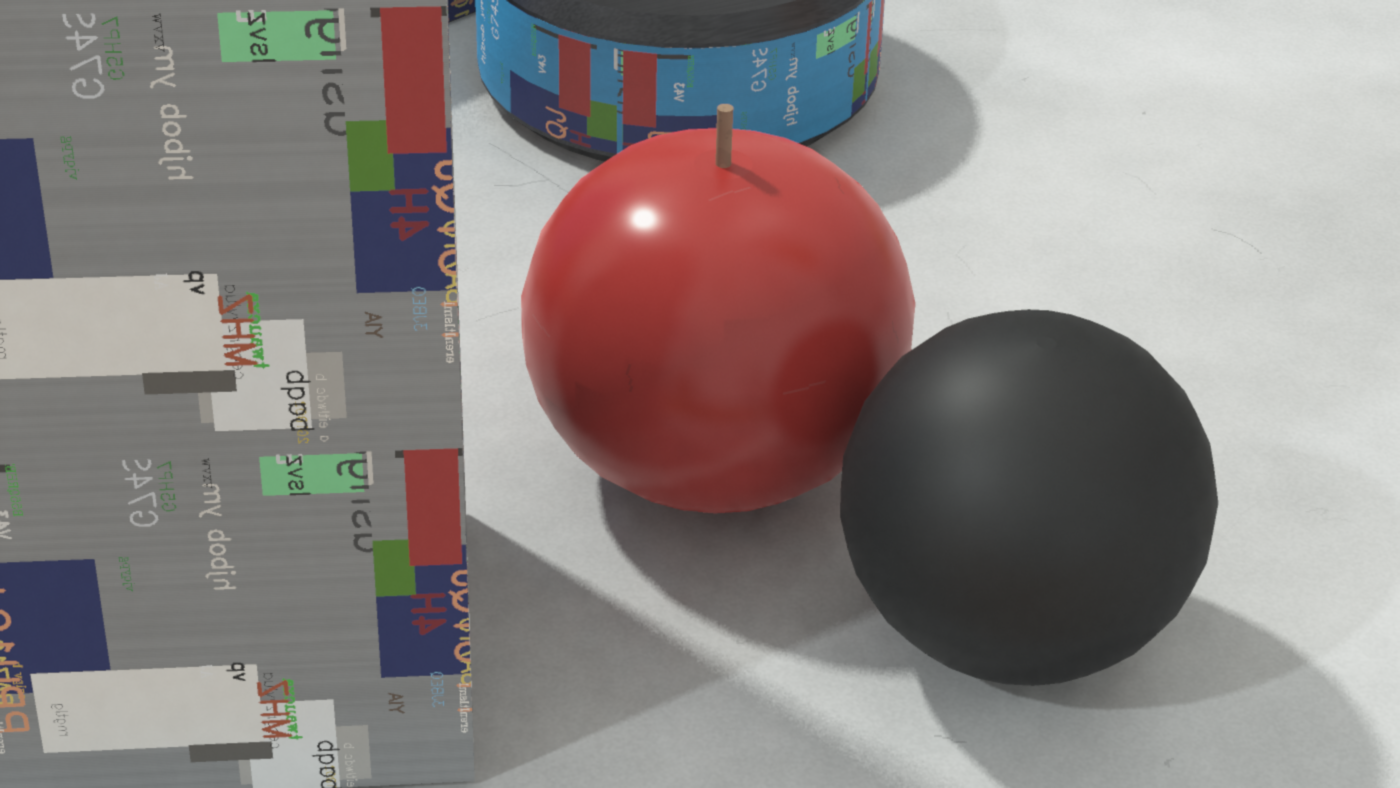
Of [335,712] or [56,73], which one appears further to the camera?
[335,712]

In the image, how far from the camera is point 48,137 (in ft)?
1.023

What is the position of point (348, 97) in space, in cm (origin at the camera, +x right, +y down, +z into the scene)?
(-4.2, -3.6, 31.2)

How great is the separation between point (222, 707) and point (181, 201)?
84 mm

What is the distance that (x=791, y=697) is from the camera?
399mm

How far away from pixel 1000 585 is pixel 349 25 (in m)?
0.126

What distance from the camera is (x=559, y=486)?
1.442 ft

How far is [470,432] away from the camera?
1.480ft

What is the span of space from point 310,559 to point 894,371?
3.67 inches

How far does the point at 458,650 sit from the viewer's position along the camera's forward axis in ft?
1.201

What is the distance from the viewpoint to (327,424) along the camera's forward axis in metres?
0.341

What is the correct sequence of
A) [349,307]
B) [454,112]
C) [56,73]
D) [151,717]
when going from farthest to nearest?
[454,112]
[151,717]
[349,307]
[56,73]

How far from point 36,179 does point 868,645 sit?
156 millimetres

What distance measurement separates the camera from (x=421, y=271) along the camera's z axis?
328 mm

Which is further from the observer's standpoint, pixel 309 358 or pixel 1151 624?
pixel 1151 624

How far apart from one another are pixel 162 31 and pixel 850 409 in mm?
142

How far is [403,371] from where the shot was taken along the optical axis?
0.337m

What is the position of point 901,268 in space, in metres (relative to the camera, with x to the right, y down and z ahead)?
(0.032, -0.020, 0.418)

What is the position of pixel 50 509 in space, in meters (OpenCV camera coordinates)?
(-0.086, 0.015, 0.345)

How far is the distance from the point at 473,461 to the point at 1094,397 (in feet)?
0.395

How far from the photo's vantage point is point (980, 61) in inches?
22.16

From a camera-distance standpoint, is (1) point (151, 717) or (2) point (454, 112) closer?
(1) point (151, 717)

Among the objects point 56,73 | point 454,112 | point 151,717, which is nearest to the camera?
point 56,73
